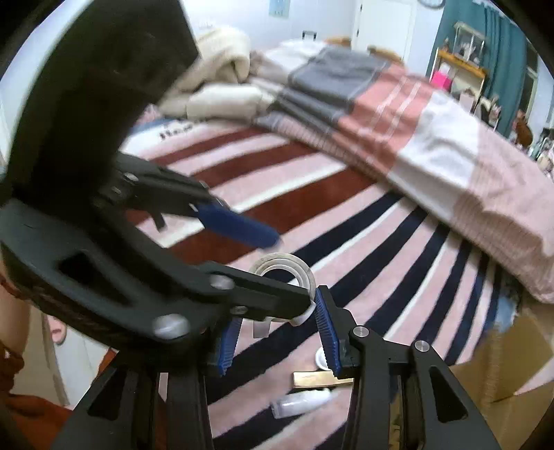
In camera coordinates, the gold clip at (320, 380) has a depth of 7 inches.
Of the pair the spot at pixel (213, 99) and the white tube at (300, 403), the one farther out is the spot at pixel (213, 99).
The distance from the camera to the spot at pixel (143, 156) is 17 inches.
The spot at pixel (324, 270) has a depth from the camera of 11 inches.
